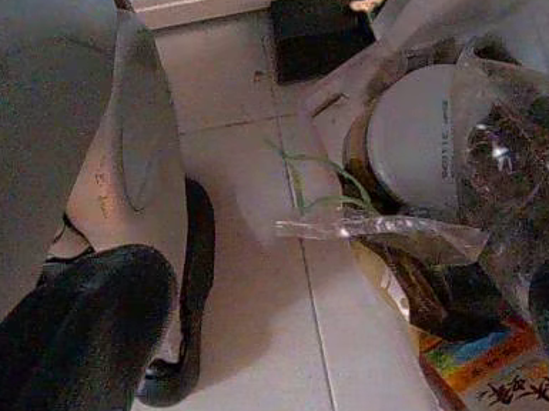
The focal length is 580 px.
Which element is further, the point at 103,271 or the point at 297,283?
the point at 297,283

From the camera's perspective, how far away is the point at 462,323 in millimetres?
365

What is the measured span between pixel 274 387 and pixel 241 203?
0.18 metres

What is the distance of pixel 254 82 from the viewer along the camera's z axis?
53.0cm

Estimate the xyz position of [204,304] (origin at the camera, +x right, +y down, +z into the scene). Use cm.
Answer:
(-6.6, 9.5, 55.5)

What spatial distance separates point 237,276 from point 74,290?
18.95 inches

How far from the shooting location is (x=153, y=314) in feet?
0.32

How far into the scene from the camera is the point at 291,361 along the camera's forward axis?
0.55m

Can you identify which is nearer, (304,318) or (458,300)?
(458,300)

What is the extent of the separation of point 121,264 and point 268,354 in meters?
0.48

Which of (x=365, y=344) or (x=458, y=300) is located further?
(x=365, y=344)

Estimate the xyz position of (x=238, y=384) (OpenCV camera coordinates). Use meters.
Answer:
(-0.033, 0.170, 0.547)

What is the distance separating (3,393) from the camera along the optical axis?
63 mm

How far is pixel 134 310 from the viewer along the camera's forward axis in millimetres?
89

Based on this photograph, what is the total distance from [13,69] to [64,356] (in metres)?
0.09

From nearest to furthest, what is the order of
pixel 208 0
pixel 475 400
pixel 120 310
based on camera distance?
pixel 120 310 < pixel 475 400 < pixel 208 0

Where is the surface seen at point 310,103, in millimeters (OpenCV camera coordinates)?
(33, -94, 533)

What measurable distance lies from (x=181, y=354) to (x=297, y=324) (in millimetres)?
111

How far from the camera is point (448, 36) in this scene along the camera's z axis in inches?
15.26

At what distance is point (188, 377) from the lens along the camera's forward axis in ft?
1.76

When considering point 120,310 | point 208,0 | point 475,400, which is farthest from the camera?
point 208,0

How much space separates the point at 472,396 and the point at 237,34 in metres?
0.35

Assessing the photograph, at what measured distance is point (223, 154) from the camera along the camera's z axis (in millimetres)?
552
